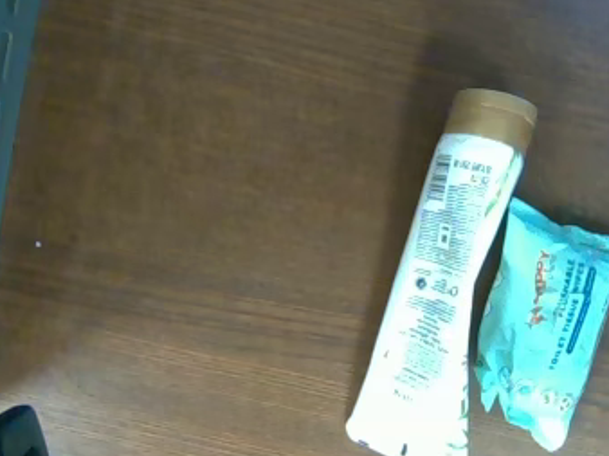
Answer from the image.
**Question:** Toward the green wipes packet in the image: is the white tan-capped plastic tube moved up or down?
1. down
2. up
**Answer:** 2. up

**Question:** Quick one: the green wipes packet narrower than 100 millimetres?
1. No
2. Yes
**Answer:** 2. Yes

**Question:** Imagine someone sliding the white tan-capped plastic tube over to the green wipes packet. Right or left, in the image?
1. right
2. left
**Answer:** 1. right

